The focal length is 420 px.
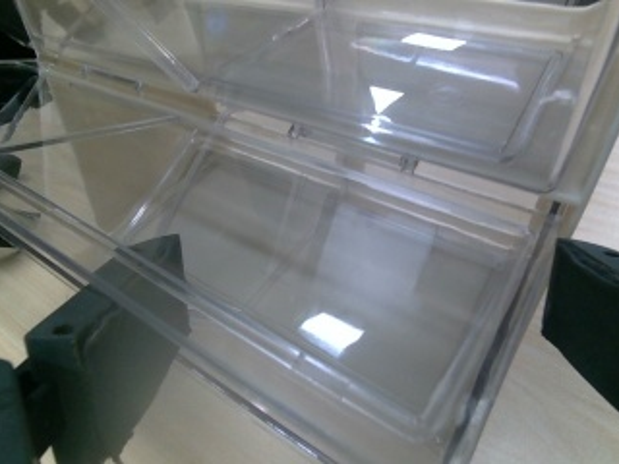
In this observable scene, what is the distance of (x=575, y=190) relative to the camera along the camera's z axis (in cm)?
10.7

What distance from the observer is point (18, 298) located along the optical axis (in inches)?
11.41

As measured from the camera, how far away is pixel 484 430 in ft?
0.63

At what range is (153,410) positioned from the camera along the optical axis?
0.731 feet

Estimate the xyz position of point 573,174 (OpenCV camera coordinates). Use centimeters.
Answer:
(7.0, -1.5, 10.8)

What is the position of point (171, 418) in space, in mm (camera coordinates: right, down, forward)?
(-71, 96, 219)

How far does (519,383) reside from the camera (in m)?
0.20

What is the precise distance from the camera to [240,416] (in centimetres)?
21.4

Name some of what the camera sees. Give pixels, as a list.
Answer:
- open drawer (306,310)

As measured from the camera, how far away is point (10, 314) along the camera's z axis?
0.925 ft

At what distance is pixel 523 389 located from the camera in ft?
0.66
